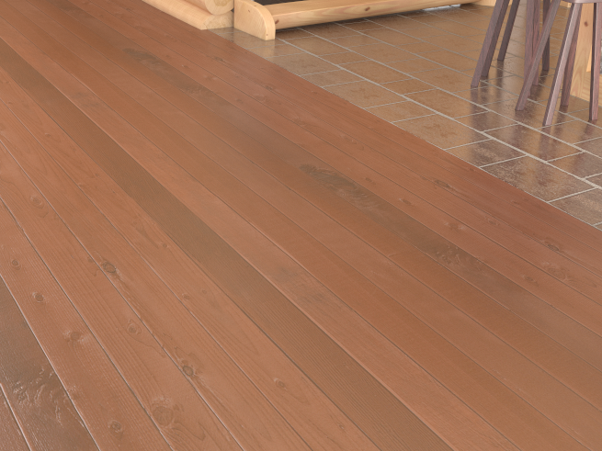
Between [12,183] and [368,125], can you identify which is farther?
[368,125]

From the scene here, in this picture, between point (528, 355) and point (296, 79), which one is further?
point (296, 79)

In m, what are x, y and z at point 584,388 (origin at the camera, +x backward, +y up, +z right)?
(-2.99, -0.59, 1.03)

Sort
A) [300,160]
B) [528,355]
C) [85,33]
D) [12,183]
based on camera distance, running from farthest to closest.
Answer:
[85,33] > [300,160] > [12,183] > [528,355]

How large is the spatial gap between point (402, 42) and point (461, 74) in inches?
38.4

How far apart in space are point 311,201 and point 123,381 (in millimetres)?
1652

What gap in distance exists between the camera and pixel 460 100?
5842 mm

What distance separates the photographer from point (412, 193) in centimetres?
440

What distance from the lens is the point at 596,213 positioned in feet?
14.1

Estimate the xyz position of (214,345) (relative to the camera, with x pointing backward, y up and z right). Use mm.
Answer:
(-3104, -452, -326)

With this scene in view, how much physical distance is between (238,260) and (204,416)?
1035 millimetres

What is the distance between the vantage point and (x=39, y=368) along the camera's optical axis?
115 inches

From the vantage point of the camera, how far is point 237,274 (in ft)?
11.7

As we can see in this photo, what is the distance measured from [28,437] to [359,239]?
1.82 meters

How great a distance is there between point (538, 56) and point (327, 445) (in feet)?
12.3

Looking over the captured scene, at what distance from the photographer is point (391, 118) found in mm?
5438

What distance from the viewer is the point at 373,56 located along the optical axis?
676cm

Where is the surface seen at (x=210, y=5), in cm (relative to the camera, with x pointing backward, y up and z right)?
(-716, 197, -80)

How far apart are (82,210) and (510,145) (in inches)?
105

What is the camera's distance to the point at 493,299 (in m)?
3.49

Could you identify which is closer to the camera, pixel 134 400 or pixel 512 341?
pixel 134 400

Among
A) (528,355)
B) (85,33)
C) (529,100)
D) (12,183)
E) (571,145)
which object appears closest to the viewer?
(528,355)

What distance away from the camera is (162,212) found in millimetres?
4046
